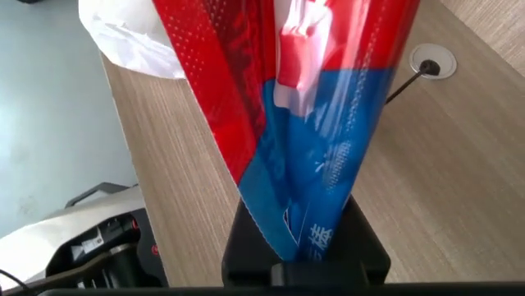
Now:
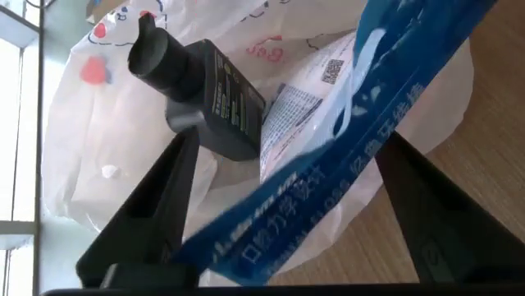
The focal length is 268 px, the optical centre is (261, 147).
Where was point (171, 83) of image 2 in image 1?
out of view
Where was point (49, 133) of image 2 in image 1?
out of view
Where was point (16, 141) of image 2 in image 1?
out of view
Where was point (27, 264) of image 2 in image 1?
out of view
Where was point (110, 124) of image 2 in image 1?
out of view
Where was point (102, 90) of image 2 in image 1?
out of view
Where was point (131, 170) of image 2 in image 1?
[136, 26]
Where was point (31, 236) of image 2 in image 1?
out of view
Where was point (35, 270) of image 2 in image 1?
out of view
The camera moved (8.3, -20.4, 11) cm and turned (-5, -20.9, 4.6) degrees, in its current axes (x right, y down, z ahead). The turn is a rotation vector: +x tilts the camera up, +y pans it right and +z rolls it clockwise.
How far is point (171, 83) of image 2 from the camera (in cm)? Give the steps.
Match in image 1: out of view, so can't triangulate
Depth by eye ≈ 15.8 cm
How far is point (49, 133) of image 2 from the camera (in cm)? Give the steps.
Match in image 1: out of view, so can't triangulate
Depth by eye ≈ 21.9 cm
